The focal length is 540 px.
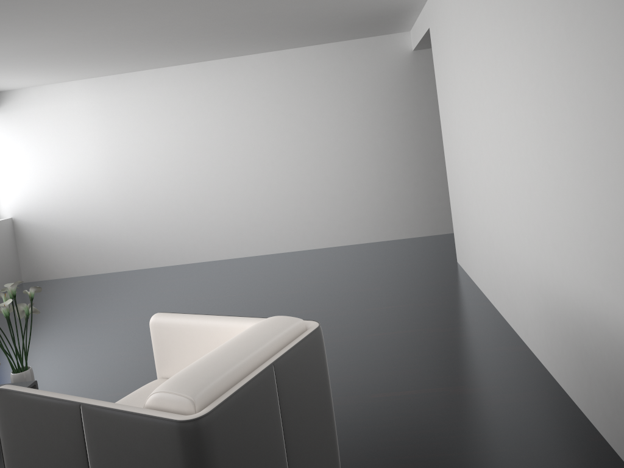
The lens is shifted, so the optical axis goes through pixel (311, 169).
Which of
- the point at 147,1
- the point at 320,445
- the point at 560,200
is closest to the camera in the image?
the point at 320,445

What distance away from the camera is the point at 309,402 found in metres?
1.87

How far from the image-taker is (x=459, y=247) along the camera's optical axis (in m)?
4.99

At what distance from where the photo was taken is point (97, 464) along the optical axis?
1583 millimetres

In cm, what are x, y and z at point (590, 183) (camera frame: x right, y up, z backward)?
(103, -5, -199)

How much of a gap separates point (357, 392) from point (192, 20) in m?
3.27

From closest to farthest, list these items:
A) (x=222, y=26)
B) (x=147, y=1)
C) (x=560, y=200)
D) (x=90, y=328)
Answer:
(x=560, y=200) < (x=147, y=1) < (x=90, y=328) < (x=222, y=26)

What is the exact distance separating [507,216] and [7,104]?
6.39 meters

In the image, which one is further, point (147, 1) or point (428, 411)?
point (147, 1)

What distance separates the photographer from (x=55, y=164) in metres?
6.91

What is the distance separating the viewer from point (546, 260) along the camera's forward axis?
259 centimetres

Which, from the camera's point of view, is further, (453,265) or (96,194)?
(96,194)

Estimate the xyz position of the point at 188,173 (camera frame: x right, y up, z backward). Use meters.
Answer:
(-1.56, -0.05, -6.78)

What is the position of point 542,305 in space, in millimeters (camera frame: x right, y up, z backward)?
(1180, -697, -2752)

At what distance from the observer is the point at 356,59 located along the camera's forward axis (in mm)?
6532

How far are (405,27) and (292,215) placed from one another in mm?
2630

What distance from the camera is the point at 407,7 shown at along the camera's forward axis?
5186mm

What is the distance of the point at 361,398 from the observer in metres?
2.75

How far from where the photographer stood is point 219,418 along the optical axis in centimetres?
146

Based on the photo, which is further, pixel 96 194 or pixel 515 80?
pixel 96 194

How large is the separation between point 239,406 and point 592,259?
1.42m

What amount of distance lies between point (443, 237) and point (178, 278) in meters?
3.13

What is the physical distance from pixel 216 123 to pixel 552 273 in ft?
16.1
